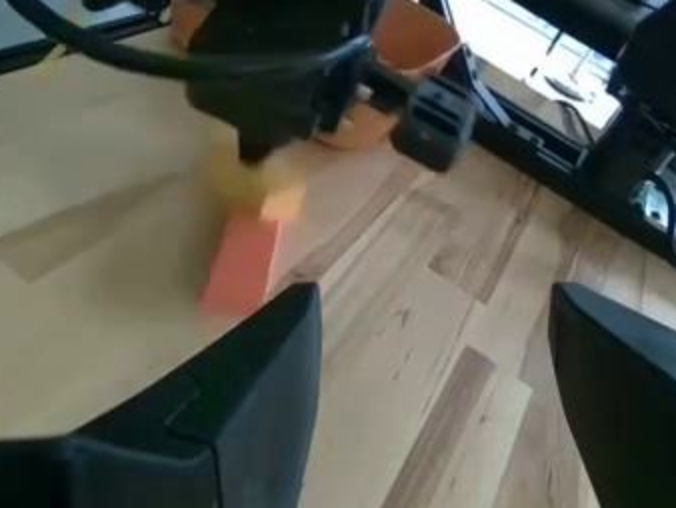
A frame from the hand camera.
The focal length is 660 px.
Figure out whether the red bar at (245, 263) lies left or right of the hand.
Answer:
left
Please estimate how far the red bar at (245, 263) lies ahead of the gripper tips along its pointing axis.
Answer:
198 millimeters
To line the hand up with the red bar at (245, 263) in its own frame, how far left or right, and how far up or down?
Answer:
80 millimeters left / 89 millimeters down
